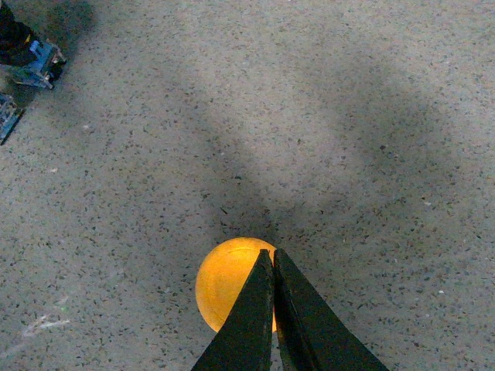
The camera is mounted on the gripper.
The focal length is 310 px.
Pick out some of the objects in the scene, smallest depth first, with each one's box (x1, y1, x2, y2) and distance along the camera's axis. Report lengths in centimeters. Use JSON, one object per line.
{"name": "orange ball", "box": [196, 237, 275, 332], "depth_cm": 11.4}
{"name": "blue black object", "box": [0, 94, 24, 145], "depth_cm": 22.2}

